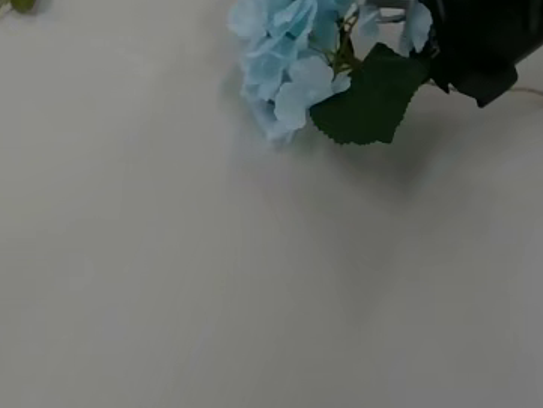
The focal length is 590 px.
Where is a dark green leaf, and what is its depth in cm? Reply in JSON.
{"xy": [376, 100], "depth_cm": 41.0}
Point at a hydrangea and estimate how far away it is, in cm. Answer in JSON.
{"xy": [288, 36], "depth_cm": 43.2}
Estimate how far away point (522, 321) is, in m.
0.42
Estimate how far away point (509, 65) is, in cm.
38.6
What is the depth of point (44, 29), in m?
0.49
